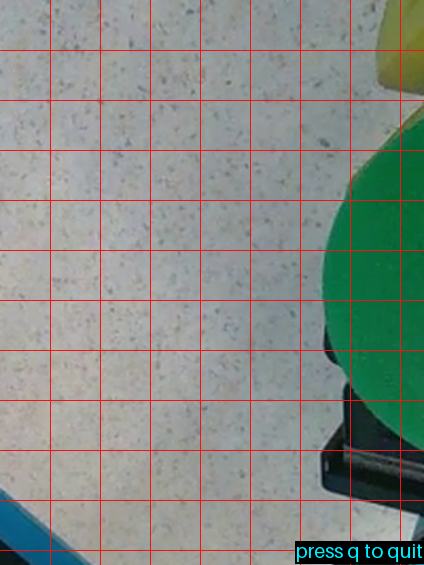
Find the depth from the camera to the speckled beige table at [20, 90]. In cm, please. 45.7 centimetres
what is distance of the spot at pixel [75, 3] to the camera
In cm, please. 42.0 centimetres
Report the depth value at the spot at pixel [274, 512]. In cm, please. 52.4 centimetres
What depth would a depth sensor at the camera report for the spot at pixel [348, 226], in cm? 8.8 centimetres
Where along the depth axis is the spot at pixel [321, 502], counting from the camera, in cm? 50.4 centimetres
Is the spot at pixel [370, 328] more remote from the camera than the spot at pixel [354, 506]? No
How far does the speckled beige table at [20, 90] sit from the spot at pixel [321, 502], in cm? 29.7 centimetres
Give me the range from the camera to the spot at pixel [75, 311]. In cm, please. 51.6 centimetres
